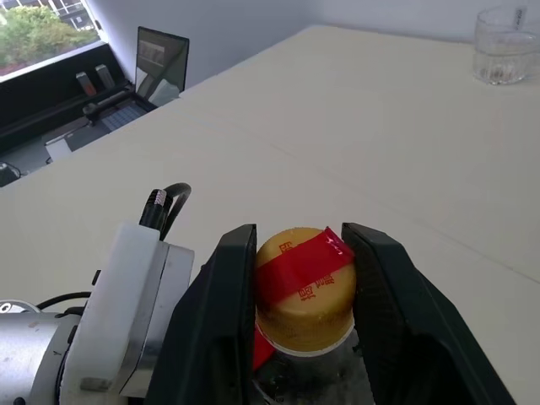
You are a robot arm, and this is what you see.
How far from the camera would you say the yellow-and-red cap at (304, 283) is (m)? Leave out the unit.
0.081
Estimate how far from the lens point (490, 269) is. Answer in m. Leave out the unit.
0.280
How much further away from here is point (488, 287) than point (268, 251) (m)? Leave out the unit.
0.179
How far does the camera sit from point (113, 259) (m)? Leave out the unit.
0.102
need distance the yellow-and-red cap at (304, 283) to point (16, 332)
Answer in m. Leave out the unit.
0.130
